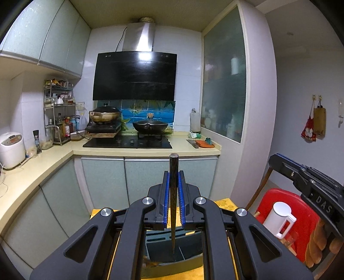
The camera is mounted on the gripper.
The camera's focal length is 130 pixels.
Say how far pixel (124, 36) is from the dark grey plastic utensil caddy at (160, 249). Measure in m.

Around 1.742 m

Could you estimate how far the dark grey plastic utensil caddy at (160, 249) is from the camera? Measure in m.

Around 0.234 m

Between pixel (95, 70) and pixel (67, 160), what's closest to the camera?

Pixel (67, 160)

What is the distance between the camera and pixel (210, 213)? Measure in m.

Around 0.064 m

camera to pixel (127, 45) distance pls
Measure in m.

Around 1.052 m

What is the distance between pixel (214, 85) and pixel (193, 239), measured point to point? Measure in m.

Around 1.240 m

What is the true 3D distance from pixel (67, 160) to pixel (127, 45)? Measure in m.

Around 1.223 m

